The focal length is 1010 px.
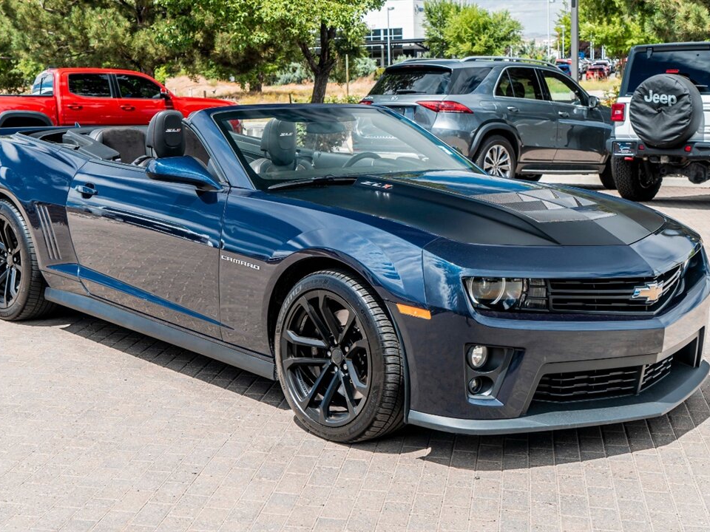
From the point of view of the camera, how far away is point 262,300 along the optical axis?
459cm

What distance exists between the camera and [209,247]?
15.8 feet

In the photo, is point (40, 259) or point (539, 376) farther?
point (40, 259)

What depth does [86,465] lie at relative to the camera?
417 centimetres

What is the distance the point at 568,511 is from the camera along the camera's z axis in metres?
3.72

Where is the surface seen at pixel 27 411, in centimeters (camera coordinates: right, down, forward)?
(-158, 70, 486)

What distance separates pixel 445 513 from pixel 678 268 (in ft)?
5.37

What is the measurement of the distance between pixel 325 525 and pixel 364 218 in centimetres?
132

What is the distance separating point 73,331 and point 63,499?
272 cm

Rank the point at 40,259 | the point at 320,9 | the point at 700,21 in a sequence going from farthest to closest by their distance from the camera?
the point at 320,9
the point at 700,21
the point at 40,259

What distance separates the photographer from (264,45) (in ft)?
96.9

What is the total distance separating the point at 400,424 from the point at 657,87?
8549 millimetres

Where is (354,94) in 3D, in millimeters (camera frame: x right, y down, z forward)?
(-22, -9289, 54635)

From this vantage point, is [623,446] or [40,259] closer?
[623,446]

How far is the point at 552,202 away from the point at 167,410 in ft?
6.86

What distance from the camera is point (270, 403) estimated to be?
4.99m

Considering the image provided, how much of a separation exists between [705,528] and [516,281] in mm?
1118

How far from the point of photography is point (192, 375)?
5.45 meters

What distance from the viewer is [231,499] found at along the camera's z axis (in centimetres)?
383

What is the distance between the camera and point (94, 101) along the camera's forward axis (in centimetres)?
1934

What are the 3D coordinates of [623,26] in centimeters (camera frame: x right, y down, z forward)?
(1454, -1299, 5502)

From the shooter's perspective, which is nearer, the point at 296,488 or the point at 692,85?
the point at 296,488

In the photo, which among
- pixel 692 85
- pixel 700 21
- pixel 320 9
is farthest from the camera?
pixel 320 9
